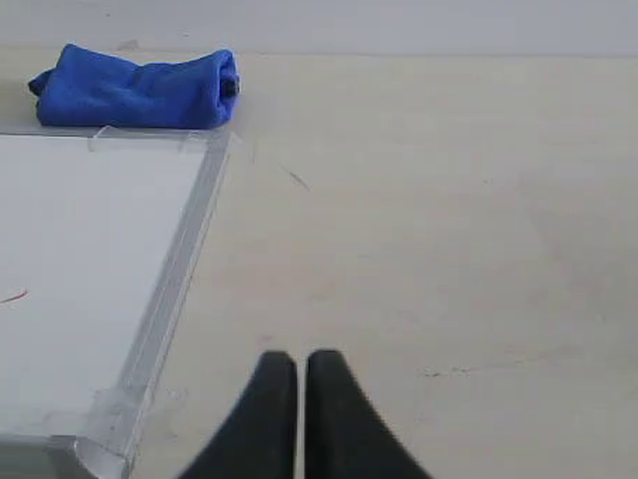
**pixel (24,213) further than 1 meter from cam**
no

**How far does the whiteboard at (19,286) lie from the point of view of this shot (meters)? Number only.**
0.397

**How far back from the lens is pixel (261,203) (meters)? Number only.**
0.466

